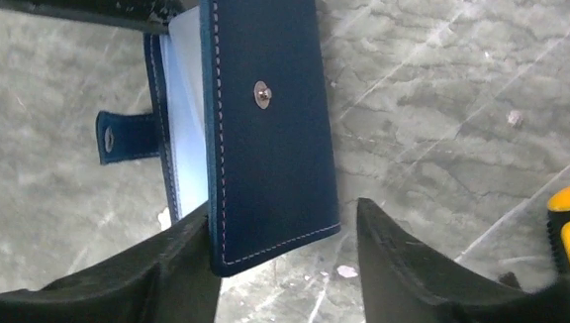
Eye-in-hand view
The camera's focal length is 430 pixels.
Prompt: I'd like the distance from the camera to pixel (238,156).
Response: 12.8 cm.

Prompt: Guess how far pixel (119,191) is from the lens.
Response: 21.7 cm.

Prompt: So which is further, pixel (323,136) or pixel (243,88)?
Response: Pixel (323,136).

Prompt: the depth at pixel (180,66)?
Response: 18.8 cm.

